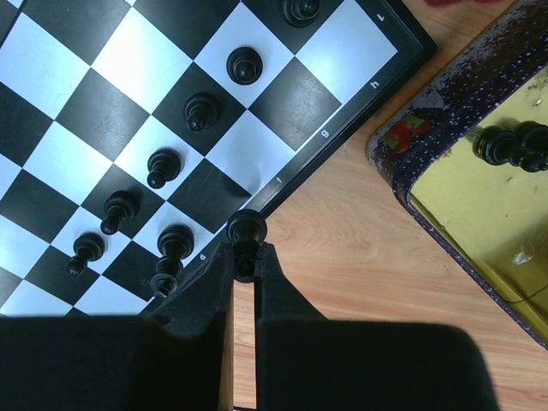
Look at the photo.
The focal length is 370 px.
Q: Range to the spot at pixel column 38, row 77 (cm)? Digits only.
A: 15.7
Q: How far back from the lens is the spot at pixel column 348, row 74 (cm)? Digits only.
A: 16.7
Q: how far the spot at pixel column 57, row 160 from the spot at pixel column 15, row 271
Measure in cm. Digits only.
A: 7.7
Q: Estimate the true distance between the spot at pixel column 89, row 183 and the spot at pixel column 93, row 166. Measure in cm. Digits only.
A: 1.0
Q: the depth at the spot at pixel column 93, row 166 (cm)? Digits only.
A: 17.7
